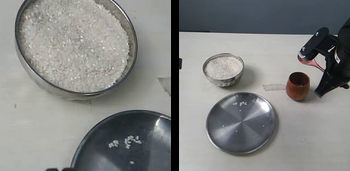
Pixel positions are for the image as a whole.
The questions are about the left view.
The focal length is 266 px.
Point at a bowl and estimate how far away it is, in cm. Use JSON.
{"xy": [26, 57], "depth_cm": 27.3}
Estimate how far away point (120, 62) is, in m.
0.300
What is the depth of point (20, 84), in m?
0.328
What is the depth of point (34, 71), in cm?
26.3
